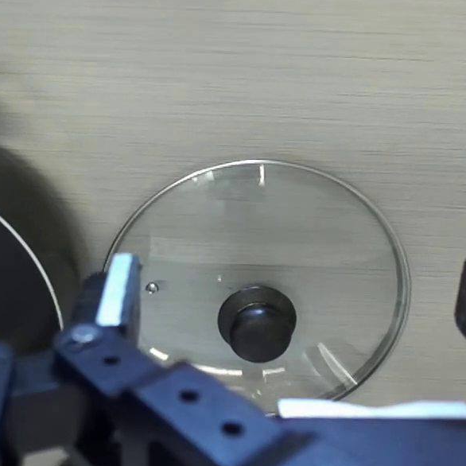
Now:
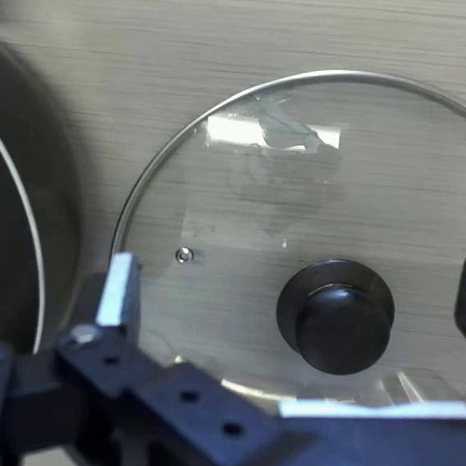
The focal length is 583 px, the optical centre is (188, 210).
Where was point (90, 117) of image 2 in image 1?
[78, 196]
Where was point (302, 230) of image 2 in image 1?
[234, 262]
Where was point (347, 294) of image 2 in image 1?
[263, 310]
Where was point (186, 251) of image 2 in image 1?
[153, 286]
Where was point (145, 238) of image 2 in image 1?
hidden
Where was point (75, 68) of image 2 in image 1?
[65, 164]
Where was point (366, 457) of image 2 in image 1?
on the gripper
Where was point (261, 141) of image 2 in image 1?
[201, 206]
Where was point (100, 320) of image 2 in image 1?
on the gripper
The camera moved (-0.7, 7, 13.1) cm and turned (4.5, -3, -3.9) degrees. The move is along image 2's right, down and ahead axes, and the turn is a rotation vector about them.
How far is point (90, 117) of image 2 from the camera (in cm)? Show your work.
Same point in image 1: (78, 196)
Lens distortion: small
Corrected for the turn = (78, 196) rotated by (-4.5, 3, 3.9) degrees = (109, 235)
Parallax in y = 235 − 117 = 118 px
Pixels from centre = 235 − 210 = 25 px
Depth = (focal length × move down − pixels from centre × move ahead) / parallax = (583 × 7 − 25 × 13.1) / 118 = (4081 − 327.5) / 118 = 3753.5 / 118 = 31.8 cm
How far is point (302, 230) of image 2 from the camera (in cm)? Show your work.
Same point in image 1: (234, 262)
Lens distortion: small
Corrected for the turn = (234, 262) rotated by (-4.5, 3, 3.9) degrees = (260, 313)
Parallax in y = 313 − 230 = 83 px
Pixels from centre = 313 − 210 = 103 px
Depth = (focal length × move down − pixels from centre × move ahead) / parallax = (583 × 7 − 103 × 13.1) / 83 = (4081 − 1349.3) / 83 = 2731.7 / 83 = 32.9 cm
